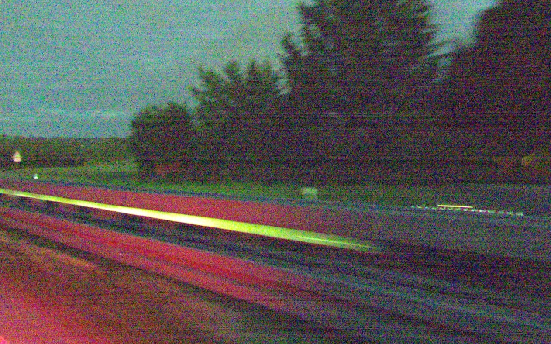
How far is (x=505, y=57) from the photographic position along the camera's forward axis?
58.3 feet

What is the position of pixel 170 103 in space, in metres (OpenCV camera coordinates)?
(-9.03, -5.70, 37.63)

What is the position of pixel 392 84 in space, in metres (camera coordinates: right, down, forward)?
(6.57, -4.81, 24.07)

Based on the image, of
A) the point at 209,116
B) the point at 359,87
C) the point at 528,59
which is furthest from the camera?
the point at 209,116

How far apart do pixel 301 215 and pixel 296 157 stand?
11003 millimetres

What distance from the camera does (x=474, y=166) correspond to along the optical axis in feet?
65.6

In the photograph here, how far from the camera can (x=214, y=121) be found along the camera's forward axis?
104ft

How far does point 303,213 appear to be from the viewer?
16975mm

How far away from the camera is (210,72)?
110 feet

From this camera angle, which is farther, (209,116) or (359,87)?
(209,116)

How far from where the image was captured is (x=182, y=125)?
35970 millimetres

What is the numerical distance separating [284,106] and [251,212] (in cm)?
1162

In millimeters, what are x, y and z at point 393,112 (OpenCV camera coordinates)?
(6291, -3090, 22852)

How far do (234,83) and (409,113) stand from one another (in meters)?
14.7

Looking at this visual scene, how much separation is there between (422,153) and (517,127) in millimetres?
4698

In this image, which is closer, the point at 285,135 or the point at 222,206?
the point at 222,206

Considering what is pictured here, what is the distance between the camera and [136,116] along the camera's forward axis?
38.5m

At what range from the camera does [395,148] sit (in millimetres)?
22728

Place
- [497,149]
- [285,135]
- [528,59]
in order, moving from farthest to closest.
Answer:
[285,135], [497,149], [528,59]

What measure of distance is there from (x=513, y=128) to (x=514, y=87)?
2798mm

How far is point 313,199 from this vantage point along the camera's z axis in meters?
19.2

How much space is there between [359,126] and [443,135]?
4895mm
